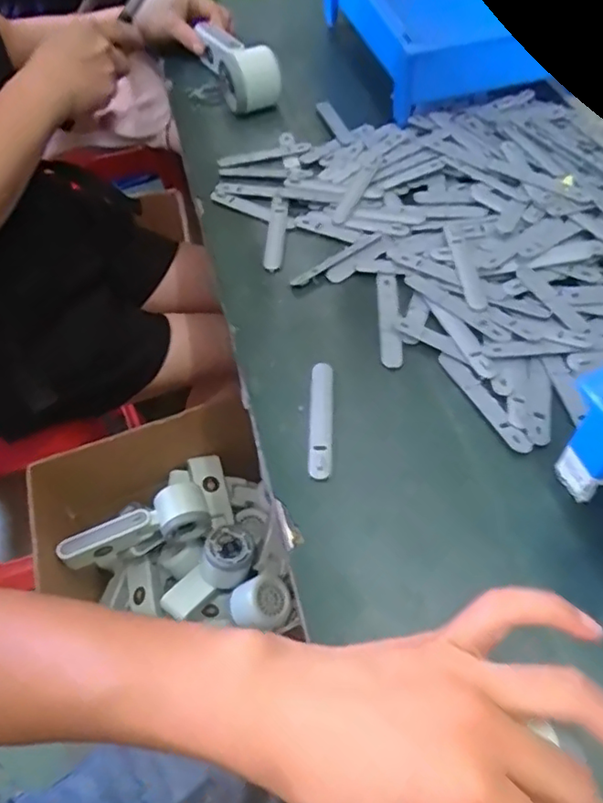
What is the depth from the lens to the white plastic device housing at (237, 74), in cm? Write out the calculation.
Edges: (203, 21), (258, 111)
True size across the line of sight ≈ 11.9 cm
Size in pixels = √((258 − 203)² + (111 − 21)²) = 105 px
Focal length ≈ 590 px
Depth = focal length × true size ÷ size in pixels = 590 × 11.9 ÷ 105 = 66.9 cm
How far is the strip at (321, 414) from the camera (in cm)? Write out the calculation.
Edges: (321, 362), (319, 480)
True size across the line of sight ≈ 8.4 cm
Size in pixels = √((321 − 319)² + (480 − 362)²) = 118 px
Depth = focal length × true size ÷ size in pixels = 590 × 8.4 ÷ 118 = 42.0 cm
